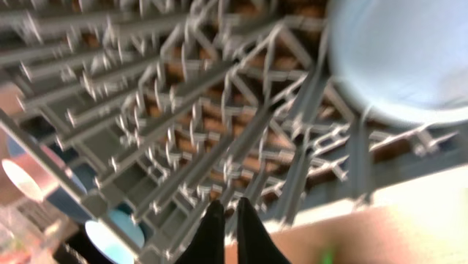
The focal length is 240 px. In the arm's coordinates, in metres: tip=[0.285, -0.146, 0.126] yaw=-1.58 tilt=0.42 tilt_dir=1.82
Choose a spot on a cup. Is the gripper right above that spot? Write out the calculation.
Cup: at (398, 59)
Spot straight below the gripper: (290, 106)
Gap right in the image ≈ 0.060 m
Gap up in the image ≈ 0.045 m
Image right, in the arm's axes = (cos(yaw), sin(yaw)) = (cos(-1.58), sin(-1.58)) = (-0.009, -1.000)
Image up, in the arm's axes = (-sin(yaw), cos(yaw)) = (1.000, -0.009)
Move = gap right × image right + gap up × image up = 0.060 × (-0.009, -1.000) + 0.045 × (1.000, -0.009) = (0.044, -0.060) m
Goal = tip + move = (0.285, -0.146) + (0.044, -0.060) = (0.329, -0.206) m
Length of the move = √(0.044² + (-0.060)²) = 0.074 m
Lined up (within 0.02 m)? 0.074 ≥ 0.02, so no
